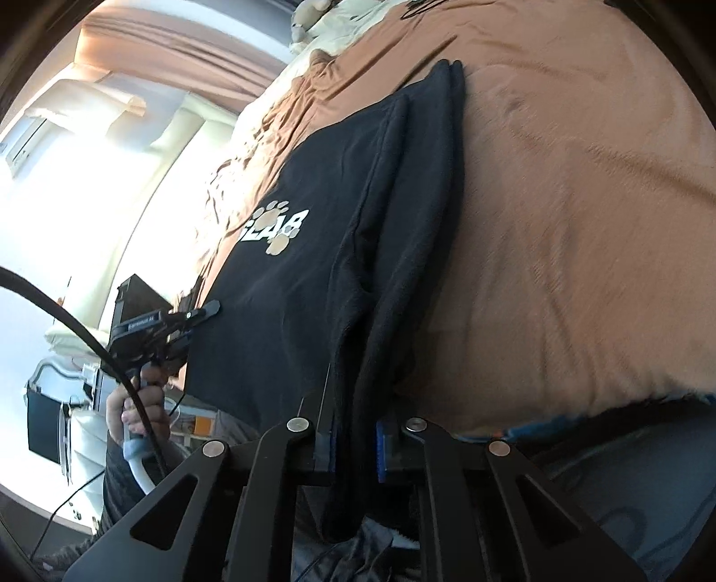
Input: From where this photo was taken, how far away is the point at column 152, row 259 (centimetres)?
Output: I'd estimate 124.5 cm.
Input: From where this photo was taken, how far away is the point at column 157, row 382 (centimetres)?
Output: I'd estimate 23.9 cm.
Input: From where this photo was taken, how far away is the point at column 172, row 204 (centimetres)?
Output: I'd estimate 131.4 cm.
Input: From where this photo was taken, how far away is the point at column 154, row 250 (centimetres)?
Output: I'd estimate 125.3 cm.
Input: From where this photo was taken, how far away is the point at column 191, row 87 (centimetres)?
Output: I'd estimate 124.4 cm.
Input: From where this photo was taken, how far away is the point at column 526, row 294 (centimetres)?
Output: I'd estimate 10.3 cm.
